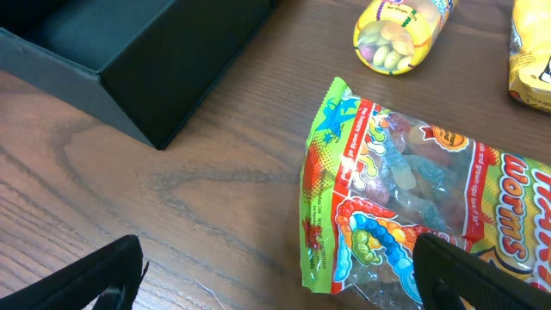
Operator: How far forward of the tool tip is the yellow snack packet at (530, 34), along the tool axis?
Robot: 0.157 meters
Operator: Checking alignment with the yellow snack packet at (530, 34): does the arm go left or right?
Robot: Right
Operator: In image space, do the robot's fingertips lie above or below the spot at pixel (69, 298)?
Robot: Above
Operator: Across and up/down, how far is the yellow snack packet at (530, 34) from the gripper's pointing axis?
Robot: Right: 0.193 meters, up: 0.066 meters
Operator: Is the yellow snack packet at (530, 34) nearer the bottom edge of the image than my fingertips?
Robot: No
